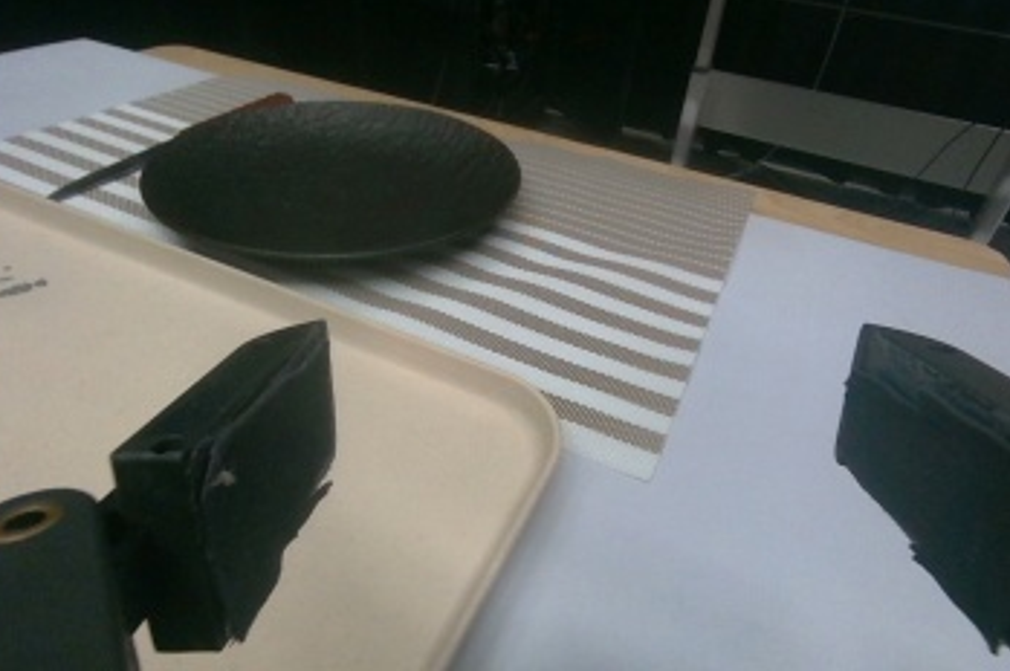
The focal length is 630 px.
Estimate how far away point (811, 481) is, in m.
0.234
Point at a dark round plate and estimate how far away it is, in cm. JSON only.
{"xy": [308, 180], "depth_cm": 37.3}
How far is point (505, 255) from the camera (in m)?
0.341
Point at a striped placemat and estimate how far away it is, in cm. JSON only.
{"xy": [571, 302], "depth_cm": 31.2}
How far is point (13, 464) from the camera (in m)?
0.207
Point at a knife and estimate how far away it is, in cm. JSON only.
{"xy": [117, 172], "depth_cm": 37.8}
